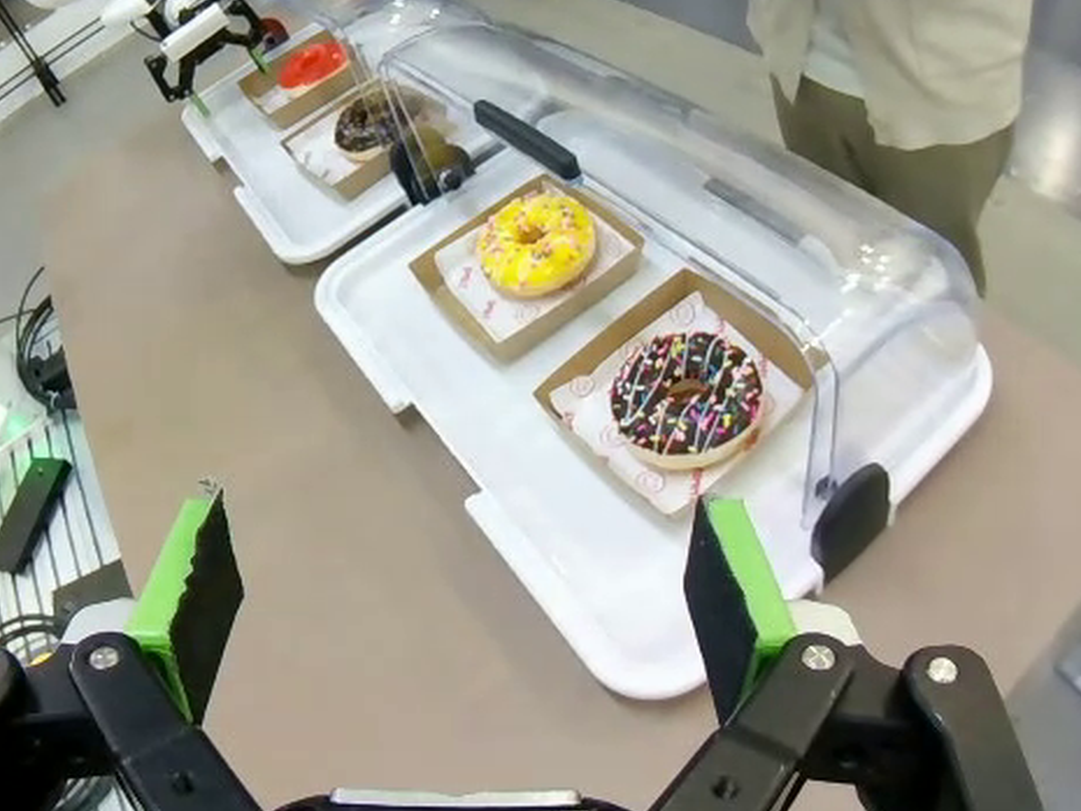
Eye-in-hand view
Compared with the white display tray seen at [589, 547], the cardboard tray seen at [424, 266] sits to the left in the photo.
Vertical direction of the white display tray seen at [589, 547] from the cardboard tray seen at [424, 266] in the frame: down
Relative to the sprinkled chocolate donut seen at [686, 396], the cardboard tray seen at [424, 266] is on the left in the image.
For the sprinkled chocolate donut seen at [686, 396] versus the white display tray seen at [589, 547] in the camera frame, the vertical direction is up.
The answer for where the yellow donut seen at [538, 245] is vertically in the image relative to the sprinkled chocolate donut seen at [686, 396] is up.
